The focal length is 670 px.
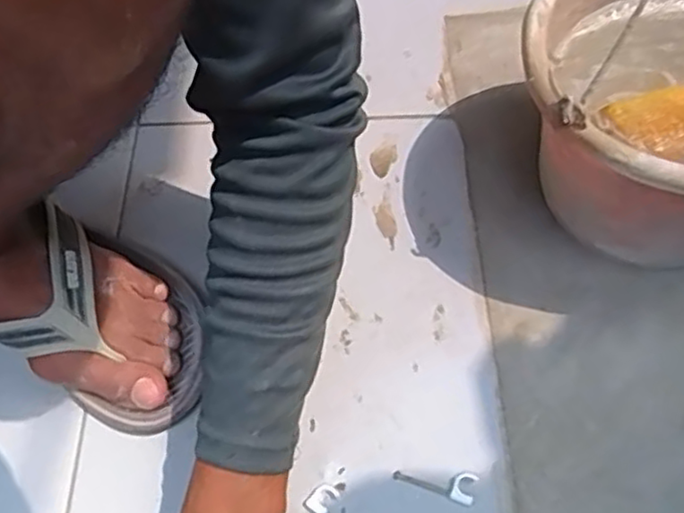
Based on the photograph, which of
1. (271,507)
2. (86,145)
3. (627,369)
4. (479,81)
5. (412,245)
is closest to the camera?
(86,145)

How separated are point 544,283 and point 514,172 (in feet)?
0.357

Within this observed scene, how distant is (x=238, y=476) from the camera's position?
1.153ft

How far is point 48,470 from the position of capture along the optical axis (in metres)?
0.448

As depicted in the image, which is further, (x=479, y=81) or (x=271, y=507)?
(x=479, y=81)

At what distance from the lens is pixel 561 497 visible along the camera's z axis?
43.1cm

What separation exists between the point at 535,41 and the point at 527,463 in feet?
0.899

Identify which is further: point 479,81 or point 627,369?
point 479,81

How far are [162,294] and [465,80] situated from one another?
0.346 m

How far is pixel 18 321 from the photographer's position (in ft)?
1.479

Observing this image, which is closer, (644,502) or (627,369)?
(644,502)

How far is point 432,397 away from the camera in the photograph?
0.470 meters

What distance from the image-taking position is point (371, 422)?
46.1cm

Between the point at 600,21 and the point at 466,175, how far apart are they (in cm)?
15.4

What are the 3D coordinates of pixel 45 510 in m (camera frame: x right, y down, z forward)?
(-0.193, 0.166, 0.433)

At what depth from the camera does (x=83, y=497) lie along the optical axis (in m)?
0.437

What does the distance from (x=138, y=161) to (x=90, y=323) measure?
183 mm

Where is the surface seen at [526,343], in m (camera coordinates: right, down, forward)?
(0.134, 0.063, 0.493)

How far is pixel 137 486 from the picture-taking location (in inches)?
17.41

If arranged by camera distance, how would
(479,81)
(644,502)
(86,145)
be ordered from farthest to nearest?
(479,81), (644,502), (86,145)

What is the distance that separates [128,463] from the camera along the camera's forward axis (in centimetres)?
45.1

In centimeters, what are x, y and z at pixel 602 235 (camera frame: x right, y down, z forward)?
(18.5, -1.5, 48.2)

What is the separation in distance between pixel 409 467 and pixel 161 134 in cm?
35.7
